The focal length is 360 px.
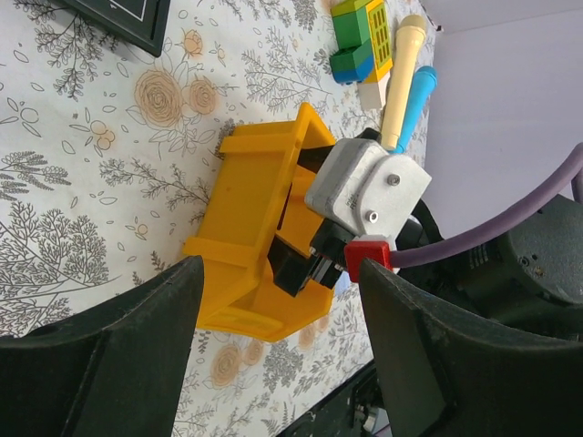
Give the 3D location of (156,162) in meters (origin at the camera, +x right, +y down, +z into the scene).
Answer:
(-0.092, -0.042, 0.254)

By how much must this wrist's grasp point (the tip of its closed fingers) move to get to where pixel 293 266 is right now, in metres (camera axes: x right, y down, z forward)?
(0.007, 0.010, 0.073)

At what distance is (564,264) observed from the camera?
0.539 ft

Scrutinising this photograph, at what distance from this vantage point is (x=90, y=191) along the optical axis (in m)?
0.217

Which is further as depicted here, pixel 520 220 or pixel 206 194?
pixel 206 194

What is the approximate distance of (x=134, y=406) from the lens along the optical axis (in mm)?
81

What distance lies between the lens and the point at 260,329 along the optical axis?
1.000 ft

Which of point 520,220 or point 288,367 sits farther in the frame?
point 288,367

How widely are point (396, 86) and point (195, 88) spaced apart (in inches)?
16.60

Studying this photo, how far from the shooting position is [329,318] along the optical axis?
50.0cm

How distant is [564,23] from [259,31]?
78.3cm

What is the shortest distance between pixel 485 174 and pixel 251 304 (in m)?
0.712

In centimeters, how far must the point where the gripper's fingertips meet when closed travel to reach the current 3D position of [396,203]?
7.2

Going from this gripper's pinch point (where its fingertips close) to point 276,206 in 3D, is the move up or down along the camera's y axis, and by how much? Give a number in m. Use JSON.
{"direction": "up", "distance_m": 0.029}

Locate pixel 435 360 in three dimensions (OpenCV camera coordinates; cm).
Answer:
(3.2, 2.9, 7.5)

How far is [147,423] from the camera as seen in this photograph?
89mm

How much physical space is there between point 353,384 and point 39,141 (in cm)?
56.8

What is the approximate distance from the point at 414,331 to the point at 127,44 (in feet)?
0.789

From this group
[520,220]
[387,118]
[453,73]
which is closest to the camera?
[520,220]

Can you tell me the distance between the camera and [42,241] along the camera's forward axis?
0.198 m

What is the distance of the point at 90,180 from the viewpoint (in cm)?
21.7

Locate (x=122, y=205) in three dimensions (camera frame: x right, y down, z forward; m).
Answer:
(-0.107, -0.011, 0.235)

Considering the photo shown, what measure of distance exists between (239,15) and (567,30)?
803 millimetres

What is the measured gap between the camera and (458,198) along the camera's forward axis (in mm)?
844

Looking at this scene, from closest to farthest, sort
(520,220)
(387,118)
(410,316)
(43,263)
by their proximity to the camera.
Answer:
(410,316) < (520,220) < (43,263) < (387,118)

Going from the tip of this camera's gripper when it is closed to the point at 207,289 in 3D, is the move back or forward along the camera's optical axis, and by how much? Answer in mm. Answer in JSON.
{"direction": "forward", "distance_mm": 100}

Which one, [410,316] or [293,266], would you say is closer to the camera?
[410,316]
